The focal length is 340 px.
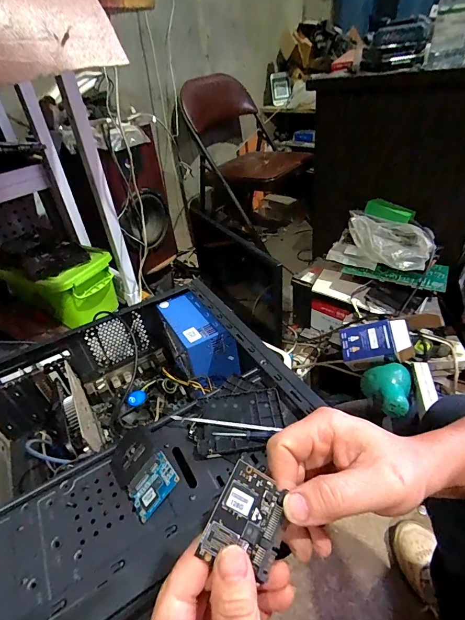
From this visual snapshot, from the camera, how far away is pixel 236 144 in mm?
1556

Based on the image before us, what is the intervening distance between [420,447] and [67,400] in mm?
480

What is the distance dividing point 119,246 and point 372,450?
844 mm

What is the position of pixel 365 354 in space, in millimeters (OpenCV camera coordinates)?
(304, 102, 769)

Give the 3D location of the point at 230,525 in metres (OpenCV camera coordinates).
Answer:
(-0.001, 0.122, 0.190)

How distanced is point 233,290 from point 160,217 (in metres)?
0.503

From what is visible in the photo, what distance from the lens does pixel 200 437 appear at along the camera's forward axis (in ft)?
1.281

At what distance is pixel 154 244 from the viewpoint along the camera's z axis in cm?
118.4

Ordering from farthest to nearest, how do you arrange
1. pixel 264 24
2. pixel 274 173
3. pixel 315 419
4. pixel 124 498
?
pixel 274 173 → pixel 264 24 → pixel 124 498 → pixel 315 419

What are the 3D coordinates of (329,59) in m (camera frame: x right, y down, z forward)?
(0.338, -0.871, 1.193)

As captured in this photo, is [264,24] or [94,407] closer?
[94,407]

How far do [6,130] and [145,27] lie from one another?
0.517 meters

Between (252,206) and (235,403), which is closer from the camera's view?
(235,403)

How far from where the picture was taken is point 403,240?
851mm

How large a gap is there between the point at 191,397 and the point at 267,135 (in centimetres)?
132.1

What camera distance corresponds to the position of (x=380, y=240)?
86.6 cm

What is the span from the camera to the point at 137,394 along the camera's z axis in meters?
0.594

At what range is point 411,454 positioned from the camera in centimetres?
23.0

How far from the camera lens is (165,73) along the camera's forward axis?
117.6cm

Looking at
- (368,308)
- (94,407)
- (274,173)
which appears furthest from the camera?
(274,173)

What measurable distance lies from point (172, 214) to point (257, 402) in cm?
134.9

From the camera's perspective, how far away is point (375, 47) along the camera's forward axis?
736mm

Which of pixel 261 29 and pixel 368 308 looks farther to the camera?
pixel 261 29
